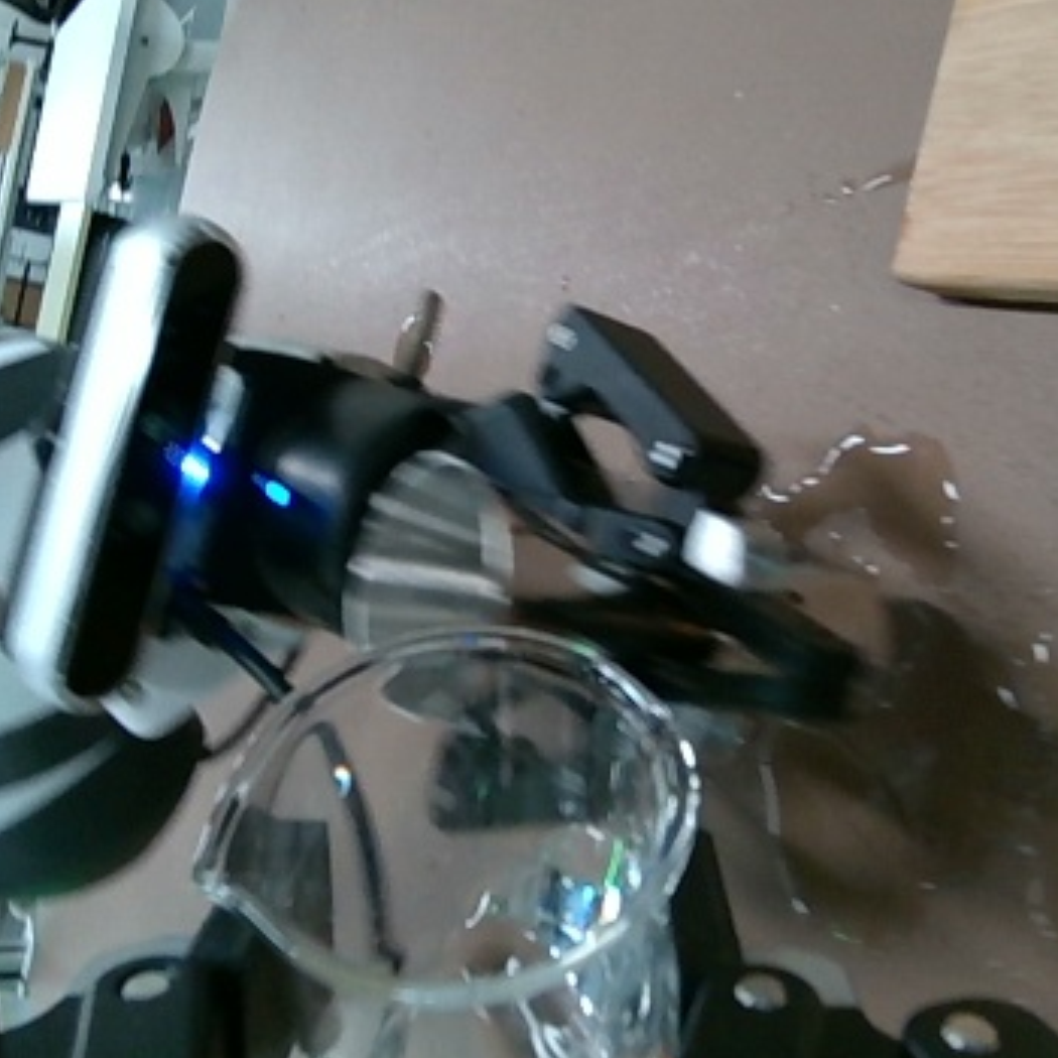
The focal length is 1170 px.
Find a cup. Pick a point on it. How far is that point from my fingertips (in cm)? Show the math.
Where the fingertips would meet: pixel (493, 890), depth ~ 16.4 cm
Cup: pixel (457, 823), depth ~ 15.1 cm
Forward = object depth - fingertip depth = 15.1 - 16.4 = -1.3 cm
Right of the fingertips ~ -0.4 cm
Down from the fingertips ~ -1.3 cm
Distance = sqrt(forward**2 + right**2 + down**2) = sqrt((-1.3)**2 + (-0.4)**2 + (-1.3)**2) = 1.9 cm
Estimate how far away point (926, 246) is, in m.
0.29
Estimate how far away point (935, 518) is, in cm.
29.7
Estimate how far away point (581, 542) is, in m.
0.22
